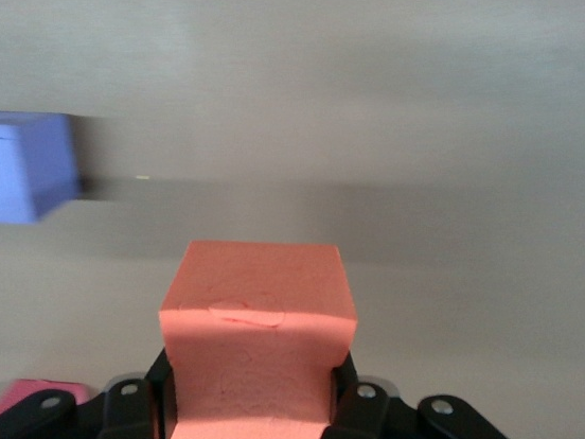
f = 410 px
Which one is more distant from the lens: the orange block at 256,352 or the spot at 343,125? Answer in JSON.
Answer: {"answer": "spot at 343,125"}
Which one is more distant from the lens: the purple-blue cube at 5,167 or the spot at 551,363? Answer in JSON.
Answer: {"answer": "spot at 551,363"}
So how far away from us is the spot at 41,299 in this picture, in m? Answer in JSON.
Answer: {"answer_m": 0.33}
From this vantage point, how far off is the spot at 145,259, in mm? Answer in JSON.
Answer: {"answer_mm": 317}
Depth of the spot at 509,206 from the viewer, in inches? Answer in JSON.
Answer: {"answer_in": 12}
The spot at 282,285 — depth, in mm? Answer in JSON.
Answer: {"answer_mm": 137}
